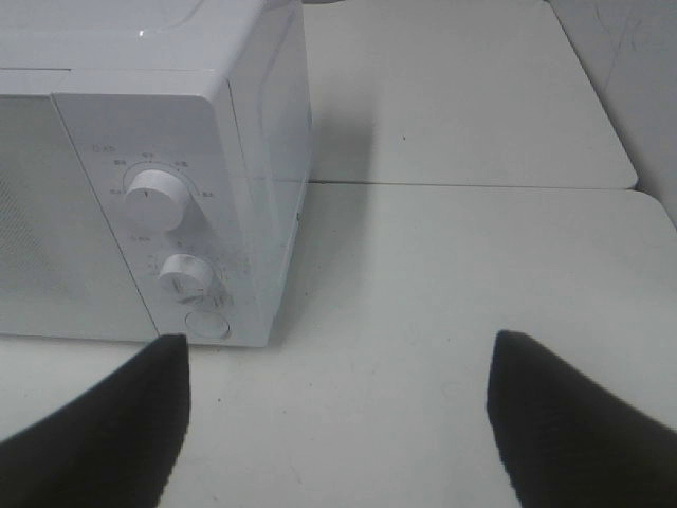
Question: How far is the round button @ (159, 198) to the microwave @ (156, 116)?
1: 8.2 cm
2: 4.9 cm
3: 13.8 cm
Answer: 2

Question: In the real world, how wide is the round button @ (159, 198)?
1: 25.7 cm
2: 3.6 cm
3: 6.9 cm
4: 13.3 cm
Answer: 2

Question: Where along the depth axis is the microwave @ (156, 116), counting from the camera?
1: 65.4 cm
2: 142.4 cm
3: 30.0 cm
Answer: 3

